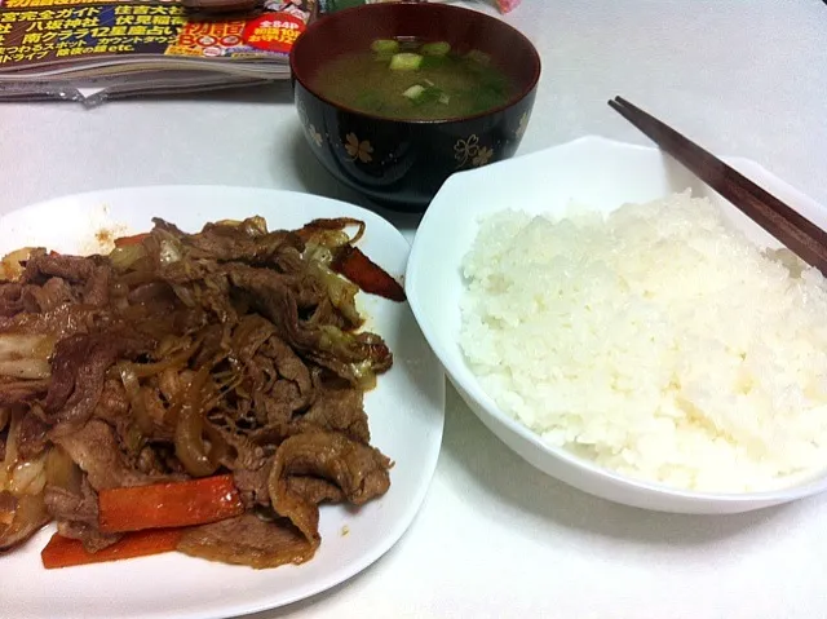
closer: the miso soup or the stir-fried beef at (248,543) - The stir-fried beef.
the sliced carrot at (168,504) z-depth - 35 cm.
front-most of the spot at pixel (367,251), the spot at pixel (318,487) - The spot at pixel (318,487).
